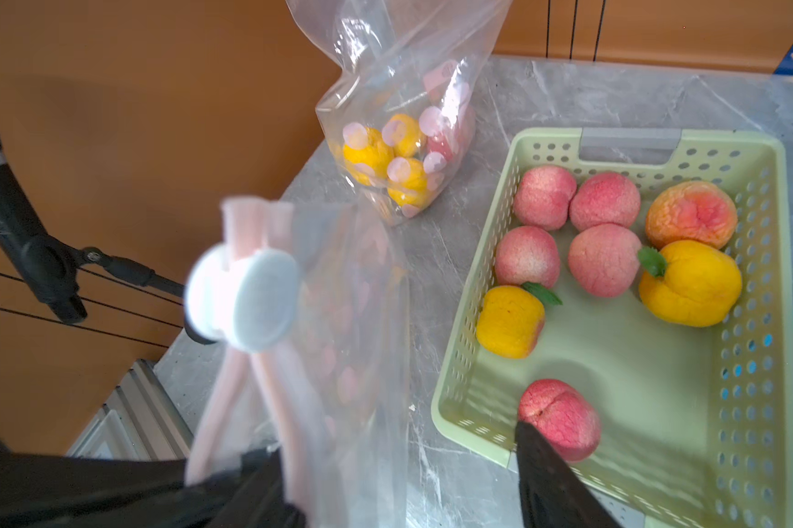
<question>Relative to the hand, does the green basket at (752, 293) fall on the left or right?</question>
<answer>right</answer>
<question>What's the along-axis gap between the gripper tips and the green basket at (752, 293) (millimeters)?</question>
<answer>137 millimeters</answer>
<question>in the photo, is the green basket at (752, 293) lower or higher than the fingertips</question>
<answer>higher</answer>
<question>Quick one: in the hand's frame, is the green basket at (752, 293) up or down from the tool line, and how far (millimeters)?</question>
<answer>down 32 millimeters</answer>
